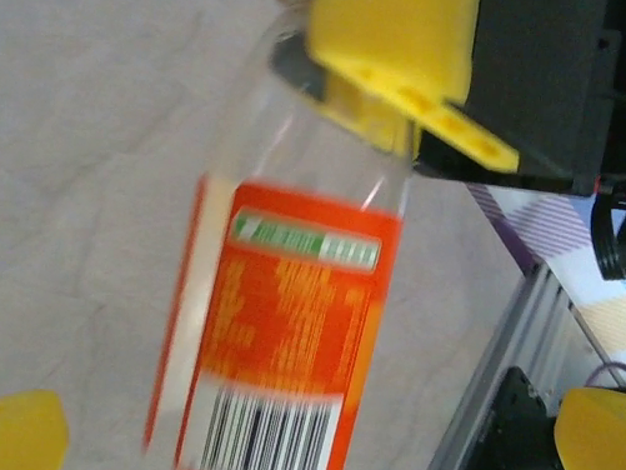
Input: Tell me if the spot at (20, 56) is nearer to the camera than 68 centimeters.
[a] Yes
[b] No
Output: a
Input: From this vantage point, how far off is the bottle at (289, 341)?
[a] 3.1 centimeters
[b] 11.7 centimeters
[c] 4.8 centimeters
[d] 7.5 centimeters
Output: b
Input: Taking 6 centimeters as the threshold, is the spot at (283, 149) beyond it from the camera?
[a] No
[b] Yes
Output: b
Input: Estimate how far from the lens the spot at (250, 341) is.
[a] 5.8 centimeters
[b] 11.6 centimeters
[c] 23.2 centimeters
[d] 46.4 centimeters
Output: b
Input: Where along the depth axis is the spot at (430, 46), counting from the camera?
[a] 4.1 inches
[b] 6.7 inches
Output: a
